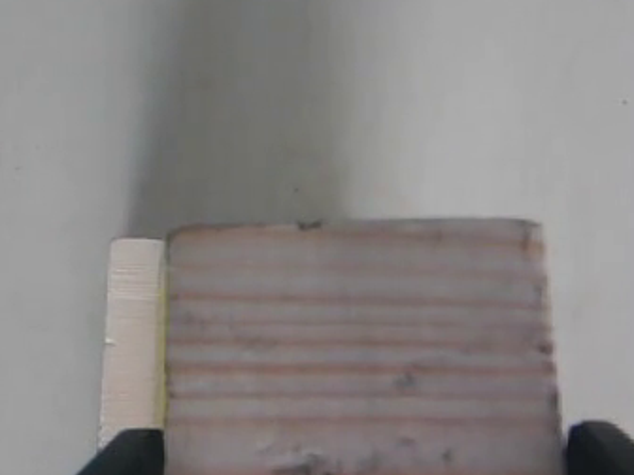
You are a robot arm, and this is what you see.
camera range to pixel 29,338: 309 mm.
pixel 308,146 distance to camera: 336 mm.
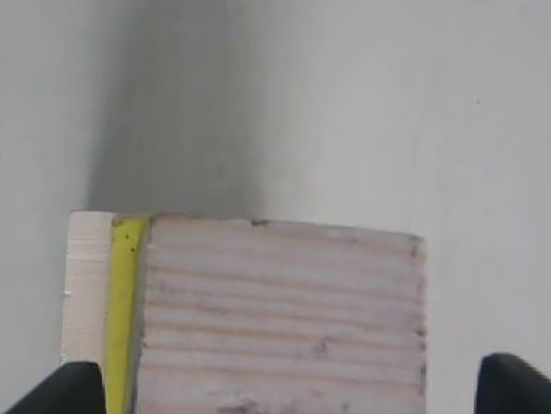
camera range to pixel 48,200: 310 mm.
pixel 343,34 distance to camera: 354 mm.
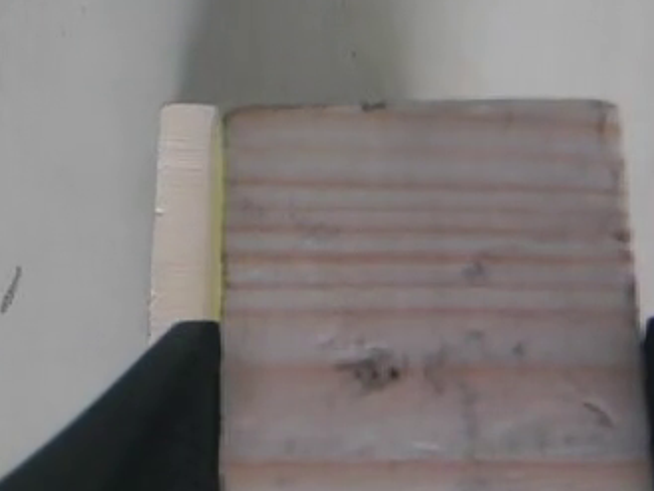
camera range to pixel 36,100: 312 mm.
pixel 181,54 distance to camera: 317 mm.
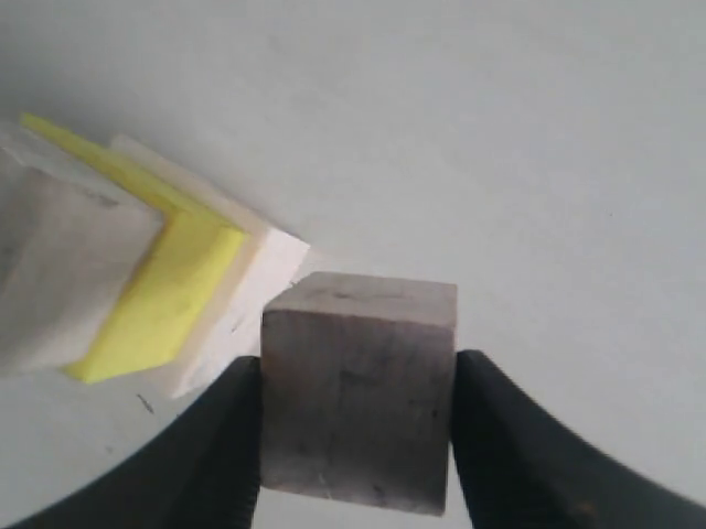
camera range to pixel 688,132: 278 mm.
pixel 25,36 distance to camera: 334 mm.
